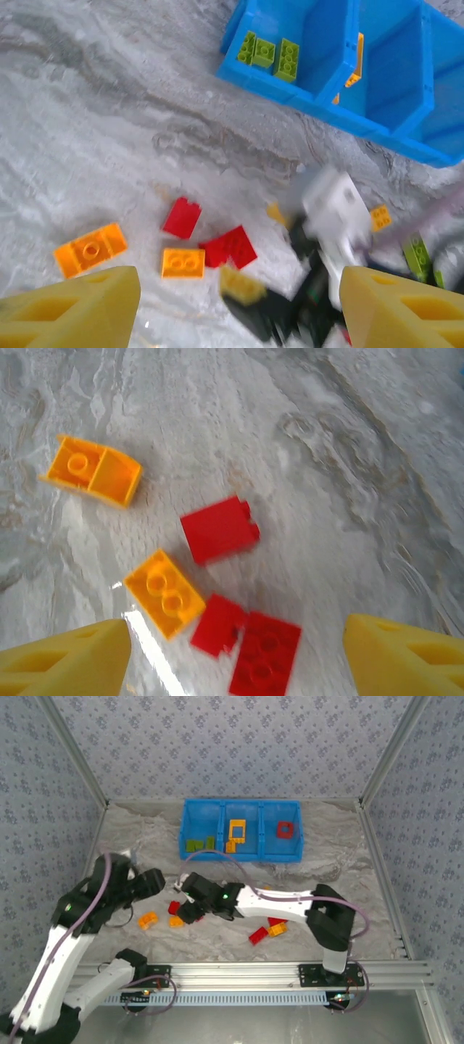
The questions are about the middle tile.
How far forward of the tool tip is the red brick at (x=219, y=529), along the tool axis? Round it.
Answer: 3 in
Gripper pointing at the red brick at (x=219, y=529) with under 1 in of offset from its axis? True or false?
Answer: true
